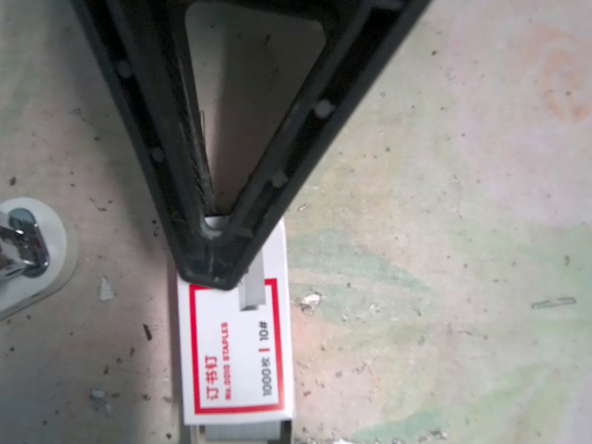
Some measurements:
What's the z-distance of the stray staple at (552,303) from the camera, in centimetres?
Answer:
Approximately 10.8 cm.
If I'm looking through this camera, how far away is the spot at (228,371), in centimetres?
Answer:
Its depth is about 8.1 cm.
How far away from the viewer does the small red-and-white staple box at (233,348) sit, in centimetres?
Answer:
It's roughly 8.3 cm from the lens.
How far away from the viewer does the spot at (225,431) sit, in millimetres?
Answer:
It's about 85 mm away.
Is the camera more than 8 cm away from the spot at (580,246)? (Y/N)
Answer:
Y
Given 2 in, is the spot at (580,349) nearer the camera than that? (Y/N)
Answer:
N
